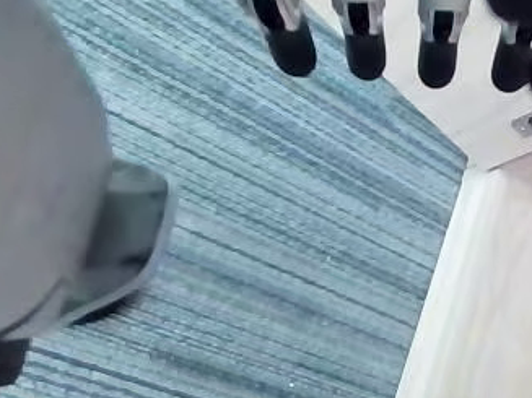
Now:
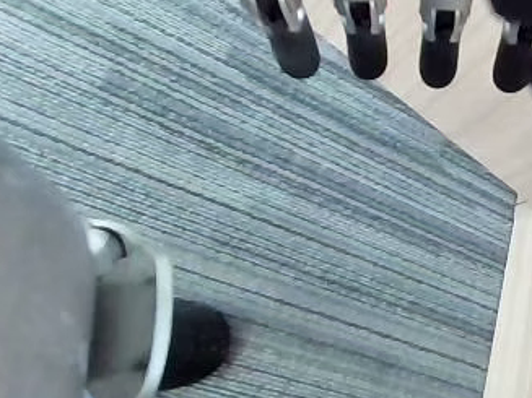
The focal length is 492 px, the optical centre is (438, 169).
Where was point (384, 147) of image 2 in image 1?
[330, 93]
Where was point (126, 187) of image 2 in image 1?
hidden
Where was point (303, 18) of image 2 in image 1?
on the gripper
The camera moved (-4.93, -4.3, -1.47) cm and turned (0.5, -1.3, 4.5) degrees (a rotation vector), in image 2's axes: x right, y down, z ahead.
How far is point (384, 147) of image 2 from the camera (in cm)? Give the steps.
Match in image 1: (330, 93)
Lens distortion: small
Corrected for the turn = (330, 93) rotated by (-0.5, 1.3, -4.5) degrees = (336, 106)
Parallax in x = 336 - 384 = -48 px
Pixels from centre = 336 - 438 = -102 px
Depth = (focal length * move right - pixels from centre * move ahead) / parallax = (492 * (-4.93) - (-102) * (-1.47)) / (-48) = (-2425.56 - 149.94) / (-48) = -2575.5 / (-48) = 53.7 cm
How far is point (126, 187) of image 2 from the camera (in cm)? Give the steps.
Match in image 1: hidden, so can't triangulate
Depth by eye ~ 40.5 cm
